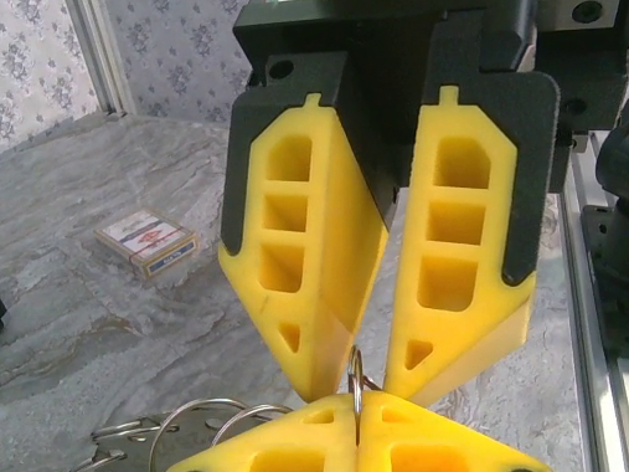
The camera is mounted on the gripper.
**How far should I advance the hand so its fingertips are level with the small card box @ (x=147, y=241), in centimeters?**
33.5 cm.

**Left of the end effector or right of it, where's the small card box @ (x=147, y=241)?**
Left.

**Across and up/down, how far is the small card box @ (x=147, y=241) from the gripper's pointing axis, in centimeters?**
Left by 19.2 cm and down by 12.6 cm.

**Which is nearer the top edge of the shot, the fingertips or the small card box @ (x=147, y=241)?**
The small card box @ (x=147, y=241).

